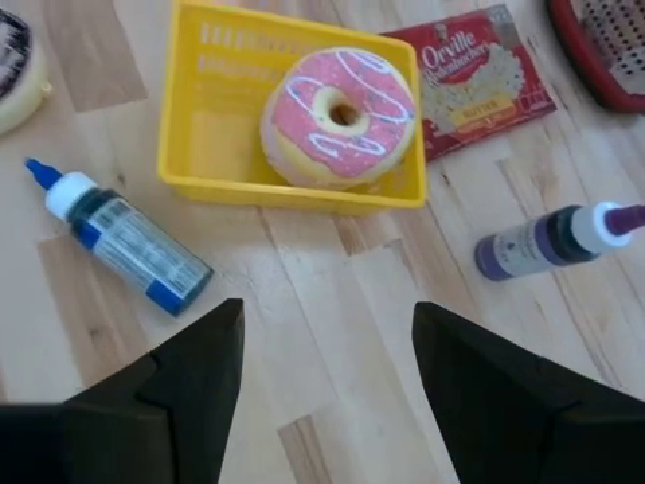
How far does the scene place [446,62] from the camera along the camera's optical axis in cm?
35.6

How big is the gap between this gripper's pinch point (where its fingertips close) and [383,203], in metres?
0.151

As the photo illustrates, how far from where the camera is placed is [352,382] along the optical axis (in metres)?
0.282

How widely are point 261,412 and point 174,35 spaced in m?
0.222

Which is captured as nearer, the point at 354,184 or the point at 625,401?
the point at 625,401

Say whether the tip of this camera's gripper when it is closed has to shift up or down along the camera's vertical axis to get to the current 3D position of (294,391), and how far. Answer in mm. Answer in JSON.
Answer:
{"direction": "down", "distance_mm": 74}

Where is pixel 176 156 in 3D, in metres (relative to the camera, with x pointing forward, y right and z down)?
(0.256, -0.088, -0.051)

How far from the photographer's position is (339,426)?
0.272 metres

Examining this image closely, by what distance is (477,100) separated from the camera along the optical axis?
358mm

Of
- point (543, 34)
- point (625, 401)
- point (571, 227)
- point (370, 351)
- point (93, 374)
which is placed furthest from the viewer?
point (543, 34)

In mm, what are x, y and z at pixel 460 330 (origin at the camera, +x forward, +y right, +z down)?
(89, 27, 17)

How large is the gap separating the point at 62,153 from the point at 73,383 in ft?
0.448

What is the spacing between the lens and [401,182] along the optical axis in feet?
0.890

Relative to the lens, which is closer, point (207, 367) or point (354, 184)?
point (207, 367)

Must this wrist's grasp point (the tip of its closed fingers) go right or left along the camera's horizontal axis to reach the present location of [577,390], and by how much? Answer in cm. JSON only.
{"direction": "right", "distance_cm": 3.5}

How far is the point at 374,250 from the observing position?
12.18 inches

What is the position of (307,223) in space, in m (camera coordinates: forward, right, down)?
(0.297, -0.011, -0.012)

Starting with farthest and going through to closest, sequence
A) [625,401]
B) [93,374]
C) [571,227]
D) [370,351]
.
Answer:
[370,351], [571,227], [93,374], [625,401]

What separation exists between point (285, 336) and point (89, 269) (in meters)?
0.125

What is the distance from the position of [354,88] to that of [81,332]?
0.685 feet

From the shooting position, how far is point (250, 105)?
30.2 cm

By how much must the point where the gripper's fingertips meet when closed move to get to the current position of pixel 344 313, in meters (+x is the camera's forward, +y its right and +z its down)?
(0.181, 0.012, 0.029)

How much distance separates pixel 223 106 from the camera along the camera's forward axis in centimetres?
29.6

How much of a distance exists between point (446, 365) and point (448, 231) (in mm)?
255

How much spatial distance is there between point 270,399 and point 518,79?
320mm

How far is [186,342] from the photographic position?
0.078 m
